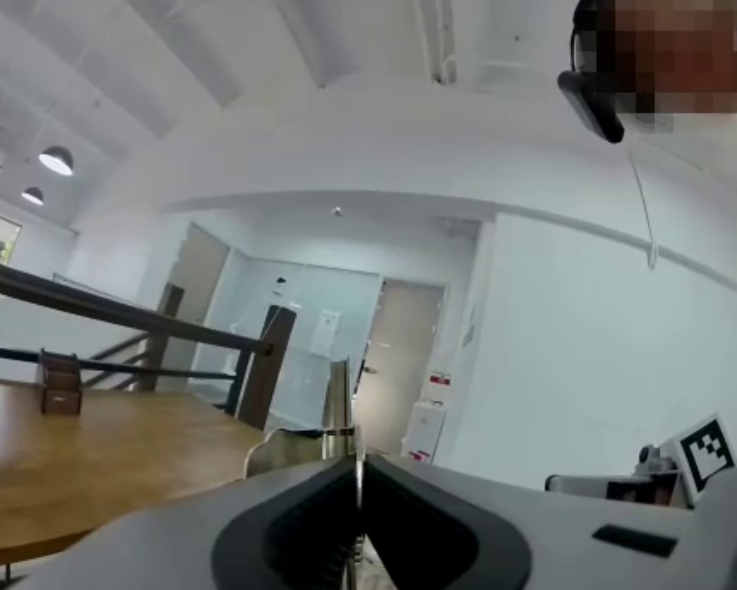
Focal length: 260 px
the spot at x=533, y=184 ↔ the spot at x=413, y=179 distance (meters) = 0.8
closer: the spot at x=551, y=361 or the spot at x=149, y=489 = spot at x=149, y=489
the spot at x=533, y=184 depth value (meters) = 1.4
the spot at x=413, y=179 distance from lens (meters) = 1.7
camera range to the spot at x=170, y=261 (meters) = 3.1
nearer the camera, the spot at x=525, y=330 or the spot at x=376, y=139 = spot at x=525, y=330
